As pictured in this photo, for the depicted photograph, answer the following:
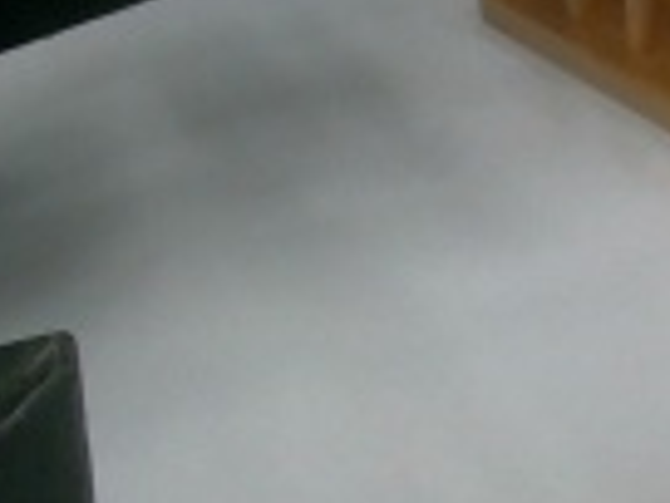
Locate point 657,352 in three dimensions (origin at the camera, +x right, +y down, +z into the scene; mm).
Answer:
(90, 28, 288)

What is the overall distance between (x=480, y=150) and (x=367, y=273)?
65 mm

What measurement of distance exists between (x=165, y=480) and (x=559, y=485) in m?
0.105

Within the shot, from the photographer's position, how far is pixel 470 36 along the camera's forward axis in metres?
0.415

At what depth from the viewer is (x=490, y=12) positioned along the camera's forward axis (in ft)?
1.344

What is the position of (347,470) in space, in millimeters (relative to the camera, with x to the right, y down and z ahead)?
(4, 58, 282)

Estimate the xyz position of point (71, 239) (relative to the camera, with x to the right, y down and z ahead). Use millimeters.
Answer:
(-85, -4, 374)

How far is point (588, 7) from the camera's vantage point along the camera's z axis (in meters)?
0.381

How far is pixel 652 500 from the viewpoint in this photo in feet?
0.838

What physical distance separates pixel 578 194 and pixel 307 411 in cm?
11.4

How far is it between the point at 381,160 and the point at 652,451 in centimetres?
14.9

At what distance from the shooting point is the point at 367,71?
1.350 feet

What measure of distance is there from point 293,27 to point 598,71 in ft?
0.440

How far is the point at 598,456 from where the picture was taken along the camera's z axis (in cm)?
26.8

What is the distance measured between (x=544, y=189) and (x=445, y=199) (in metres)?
0.032

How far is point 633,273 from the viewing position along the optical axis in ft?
1.018

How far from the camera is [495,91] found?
0.388m

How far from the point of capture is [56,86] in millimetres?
444
